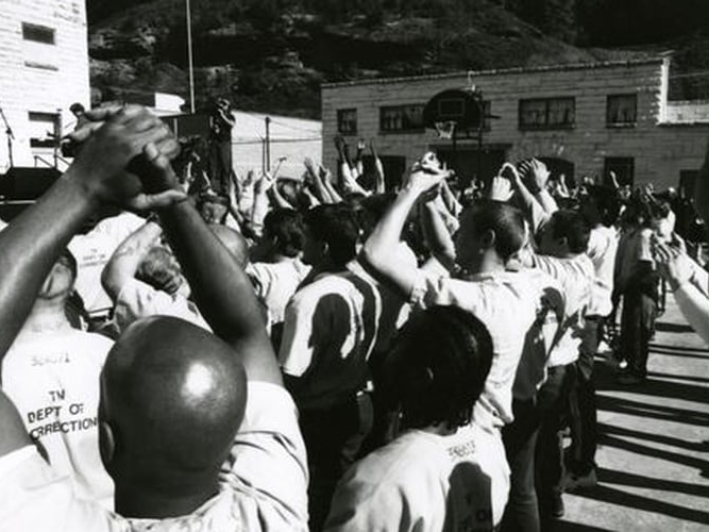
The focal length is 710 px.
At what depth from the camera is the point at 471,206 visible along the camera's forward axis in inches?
144

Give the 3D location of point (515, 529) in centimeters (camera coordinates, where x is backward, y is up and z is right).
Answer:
(-383, -143, 87)

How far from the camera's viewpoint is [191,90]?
34.7 metres

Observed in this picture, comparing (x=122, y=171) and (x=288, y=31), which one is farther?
(x=288, y=31)

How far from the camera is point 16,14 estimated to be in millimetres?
18636

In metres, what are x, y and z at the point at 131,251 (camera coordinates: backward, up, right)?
(-3.40, 0.07, -1.06)

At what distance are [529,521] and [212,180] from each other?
10.7 m

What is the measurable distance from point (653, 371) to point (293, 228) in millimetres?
5585

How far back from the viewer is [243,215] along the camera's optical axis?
23.2ft

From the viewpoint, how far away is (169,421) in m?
1.31

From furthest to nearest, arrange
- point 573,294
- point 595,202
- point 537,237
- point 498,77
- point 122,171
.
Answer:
point 498,77 → point 595,202 → point 537,237 → point 573,294 → point 122,171

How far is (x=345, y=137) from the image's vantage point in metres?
30.6

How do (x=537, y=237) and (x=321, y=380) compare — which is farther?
(x=537, y=237)

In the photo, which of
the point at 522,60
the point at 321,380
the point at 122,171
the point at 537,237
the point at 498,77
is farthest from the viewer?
the point at 522,60

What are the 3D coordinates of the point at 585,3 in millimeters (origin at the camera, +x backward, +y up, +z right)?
(-67439, 25117, 22111)

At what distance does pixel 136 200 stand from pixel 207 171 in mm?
13137

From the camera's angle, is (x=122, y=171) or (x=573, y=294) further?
(x=573, y=294)

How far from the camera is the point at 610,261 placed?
22.5 feet

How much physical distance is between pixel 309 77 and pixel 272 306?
6443 cm

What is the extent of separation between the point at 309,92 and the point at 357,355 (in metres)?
64.0

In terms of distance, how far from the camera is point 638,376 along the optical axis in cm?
782

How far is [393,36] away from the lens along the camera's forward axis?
6138 centimetres

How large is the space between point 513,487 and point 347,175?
15.3 feet
